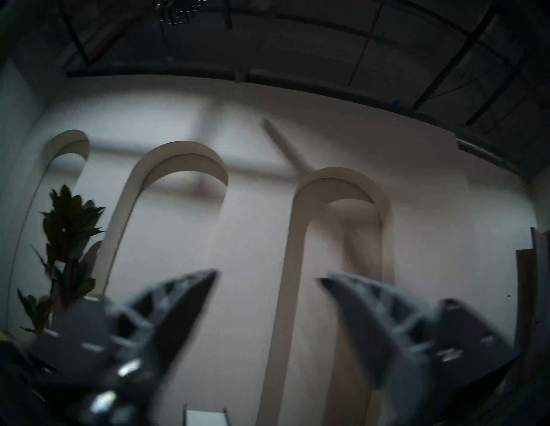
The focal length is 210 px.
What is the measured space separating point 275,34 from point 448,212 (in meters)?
3.449

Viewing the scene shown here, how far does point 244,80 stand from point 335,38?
208.1 centimetres

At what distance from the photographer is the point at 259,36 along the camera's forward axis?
2943mm

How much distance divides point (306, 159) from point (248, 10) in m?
2.833

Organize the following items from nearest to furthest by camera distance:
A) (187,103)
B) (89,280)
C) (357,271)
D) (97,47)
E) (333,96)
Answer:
(89,280) → (357,271) → (187,103) → (333,96) → (97,47)

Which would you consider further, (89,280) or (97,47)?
(97,47)

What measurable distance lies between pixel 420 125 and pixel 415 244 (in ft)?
4.210

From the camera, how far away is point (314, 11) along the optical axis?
2533mm

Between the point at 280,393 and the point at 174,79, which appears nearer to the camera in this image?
the point at 280,393

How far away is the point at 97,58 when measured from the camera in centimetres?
257.4

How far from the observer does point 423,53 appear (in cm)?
267.8

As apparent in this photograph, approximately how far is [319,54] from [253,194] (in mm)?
3092

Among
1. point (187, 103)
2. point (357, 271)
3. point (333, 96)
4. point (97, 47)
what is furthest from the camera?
point (97, 47)

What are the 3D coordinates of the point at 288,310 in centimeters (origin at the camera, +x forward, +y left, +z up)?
(145.4, -11.8, -68.5)

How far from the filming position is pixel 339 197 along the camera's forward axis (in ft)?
5.837

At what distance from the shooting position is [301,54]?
3.170 m

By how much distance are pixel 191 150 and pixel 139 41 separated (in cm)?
344.4

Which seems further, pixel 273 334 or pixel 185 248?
pixel 185 248

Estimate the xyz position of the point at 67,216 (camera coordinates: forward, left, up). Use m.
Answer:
(1.120, 1.304, -0.014)

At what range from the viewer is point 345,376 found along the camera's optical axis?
1310 millimetres

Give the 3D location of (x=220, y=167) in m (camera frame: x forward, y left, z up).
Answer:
(1.816, 0.455, 0.405)

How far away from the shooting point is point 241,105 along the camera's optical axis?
6.012 feet

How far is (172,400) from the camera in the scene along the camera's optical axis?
1.067m
